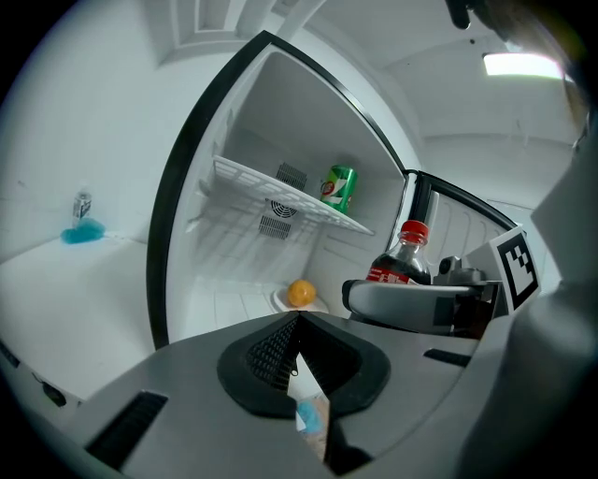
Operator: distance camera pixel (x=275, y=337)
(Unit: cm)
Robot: I'd say 7.4 cm.
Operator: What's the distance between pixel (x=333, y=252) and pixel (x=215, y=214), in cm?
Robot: About 33.3 cm apart.
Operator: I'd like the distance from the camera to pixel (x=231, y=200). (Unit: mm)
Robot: Approximately 301 mm.
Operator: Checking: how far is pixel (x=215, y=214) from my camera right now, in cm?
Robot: Roughly 28.9 cm from the viewpoint.
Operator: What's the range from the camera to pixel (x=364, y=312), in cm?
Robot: 8.3 cm from the camera.
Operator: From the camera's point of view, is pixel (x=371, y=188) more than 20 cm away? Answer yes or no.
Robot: Yes
